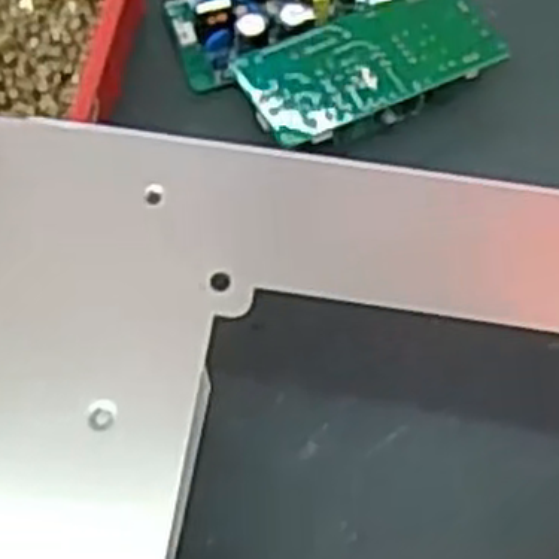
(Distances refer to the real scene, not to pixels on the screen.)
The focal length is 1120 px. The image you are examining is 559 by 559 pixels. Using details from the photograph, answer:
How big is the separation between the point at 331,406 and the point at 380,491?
3.9 cm

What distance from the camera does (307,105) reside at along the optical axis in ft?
1.599

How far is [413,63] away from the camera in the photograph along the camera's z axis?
0.496 meters

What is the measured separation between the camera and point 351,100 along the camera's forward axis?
0.489m

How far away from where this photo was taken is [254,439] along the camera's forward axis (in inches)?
18.18

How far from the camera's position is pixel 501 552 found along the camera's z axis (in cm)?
44.8

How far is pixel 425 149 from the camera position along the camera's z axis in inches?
19.65

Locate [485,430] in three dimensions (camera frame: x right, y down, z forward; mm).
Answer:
(84, 61, 462)

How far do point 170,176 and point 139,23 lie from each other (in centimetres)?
17.1

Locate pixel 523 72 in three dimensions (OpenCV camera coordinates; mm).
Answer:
(116, -98, 523)

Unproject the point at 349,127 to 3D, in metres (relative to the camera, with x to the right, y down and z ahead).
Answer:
(0.031, -0.068, 0.495)

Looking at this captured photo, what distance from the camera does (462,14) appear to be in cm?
50.8

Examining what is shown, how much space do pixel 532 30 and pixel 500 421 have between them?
196mm

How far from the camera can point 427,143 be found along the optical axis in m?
0.502

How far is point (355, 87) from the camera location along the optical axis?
1.611 ft
